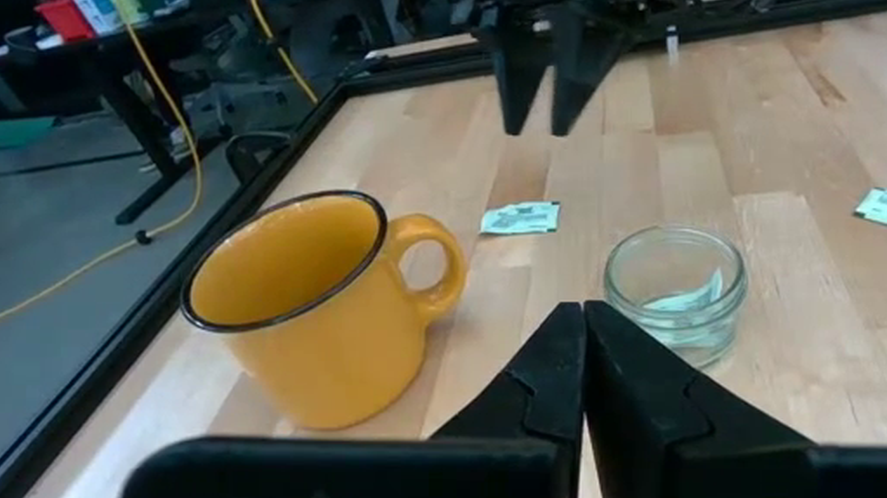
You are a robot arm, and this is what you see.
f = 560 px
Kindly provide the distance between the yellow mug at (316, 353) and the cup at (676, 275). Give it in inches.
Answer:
8 in
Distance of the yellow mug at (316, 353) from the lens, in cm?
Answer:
28 cm
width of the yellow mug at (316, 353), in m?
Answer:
0.13 m
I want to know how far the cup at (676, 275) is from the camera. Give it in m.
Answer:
0.33 m
